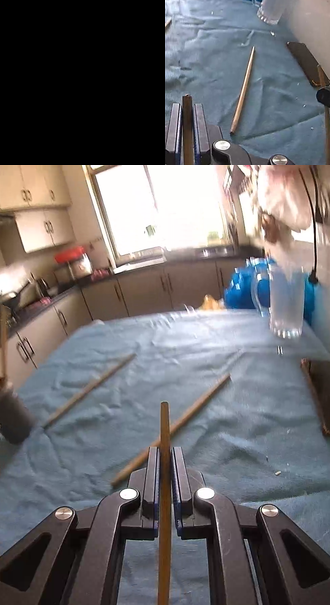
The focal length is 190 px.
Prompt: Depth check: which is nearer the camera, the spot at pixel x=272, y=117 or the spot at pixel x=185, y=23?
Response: spot at pixel x=272, y=117

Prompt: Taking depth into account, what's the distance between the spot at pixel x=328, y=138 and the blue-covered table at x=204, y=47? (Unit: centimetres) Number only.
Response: 28.6

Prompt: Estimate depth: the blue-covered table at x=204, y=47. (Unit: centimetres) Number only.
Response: 36.7

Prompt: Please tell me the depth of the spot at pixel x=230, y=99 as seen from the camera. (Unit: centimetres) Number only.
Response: 30.5

